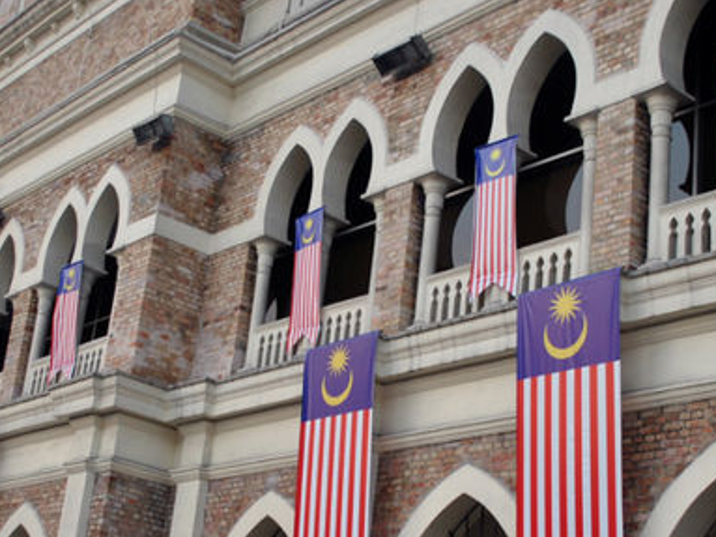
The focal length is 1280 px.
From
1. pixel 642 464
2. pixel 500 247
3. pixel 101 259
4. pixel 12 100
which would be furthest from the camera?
pixel 12 100

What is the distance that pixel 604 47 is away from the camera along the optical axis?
36.9 feet

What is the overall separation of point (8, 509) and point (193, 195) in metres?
4.48

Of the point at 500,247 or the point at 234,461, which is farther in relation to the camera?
the point at 234,461

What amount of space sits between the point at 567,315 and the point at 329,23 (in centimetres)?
556

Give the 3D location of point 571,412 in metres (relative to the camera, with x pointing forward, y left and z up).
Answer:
(9.74, -1.62, -1.10)

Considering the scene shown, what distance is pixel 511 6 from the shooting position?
40.6 feet

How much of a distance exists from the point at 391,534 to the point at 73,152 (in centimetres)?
786

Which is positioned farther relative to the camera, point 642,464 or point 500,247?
point 500,247

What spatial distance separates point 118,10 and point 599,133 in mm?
8278

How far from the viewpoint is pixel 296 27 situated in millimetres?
14639

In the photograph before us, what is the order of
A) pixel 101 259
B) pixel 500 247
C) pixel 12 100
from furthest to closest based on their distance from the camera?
pixel 12 100 → pixel 101 259 → pixel 500 247

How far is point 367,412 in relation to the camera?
11.4m

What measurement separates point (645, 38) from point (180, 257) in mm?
6201

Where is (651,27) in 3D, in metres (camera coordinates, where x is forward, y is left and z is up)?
(10.81, -2.43, 2.00)

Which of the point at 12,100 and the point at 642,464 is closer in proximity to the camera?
the point at 642,464

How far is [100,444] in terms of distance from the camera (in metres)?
13.7

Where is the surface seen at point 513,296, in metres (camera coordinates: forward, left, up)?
(11.06, -1.33, -0.24)

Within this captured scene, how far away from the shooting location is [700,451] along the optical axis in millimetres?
9139

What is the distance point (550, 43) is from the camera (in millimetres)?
11953

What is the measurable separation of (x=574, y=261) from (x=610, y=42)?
1.99m

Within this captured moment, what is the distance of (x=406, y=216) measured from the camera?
41.2 feet

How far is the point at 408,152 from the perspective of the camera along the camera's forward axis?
12.9 metres
